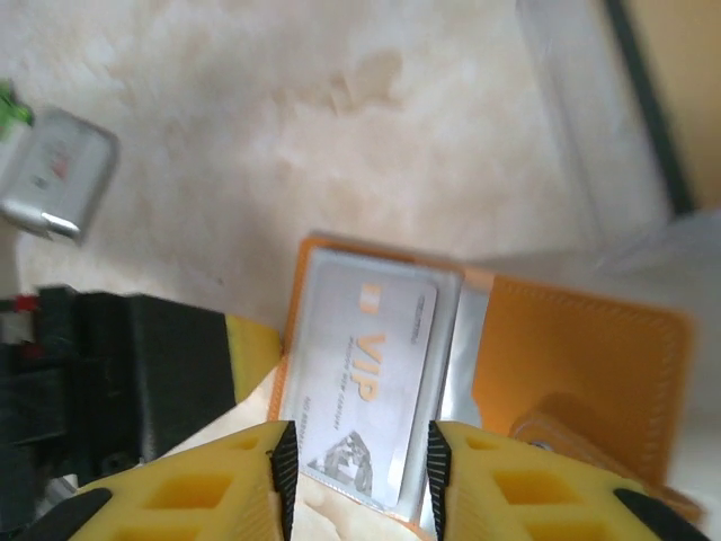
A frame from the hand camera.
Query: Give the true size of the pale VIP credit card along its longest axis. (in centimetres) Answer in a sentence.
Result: I make the pale VIP credit card about 9.4 centimetres.
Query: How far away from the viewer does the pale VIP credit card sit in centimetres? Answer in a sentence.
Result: The pale VIP credit card sits about 17.8 centimetres away.
